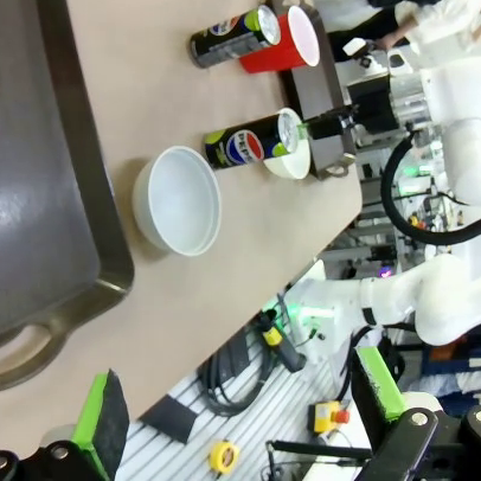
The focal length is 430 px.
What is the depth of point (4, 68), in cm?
34.0
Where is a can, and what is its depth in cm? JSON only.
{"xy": [252, 31], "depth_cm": 47.2}
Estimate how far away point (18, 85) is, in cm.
35.2
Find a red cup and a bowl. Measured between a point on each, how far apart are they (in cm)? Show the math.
Red cup: pixel (297, 49), depth ≈ 57.0 cm
Bowl: pixel (177, 193), depth ≈ 48.6 cm
Difference in the image plane ≈ 26.2 cm
Depth difference = 57.0 − 48.6 = 8.4 cm
Straight-line distance = √(difference in the image plane² + depth difference²) = √(26.2² + 8.4²) = 27.5 cm
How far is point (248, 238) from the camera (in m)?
0.604
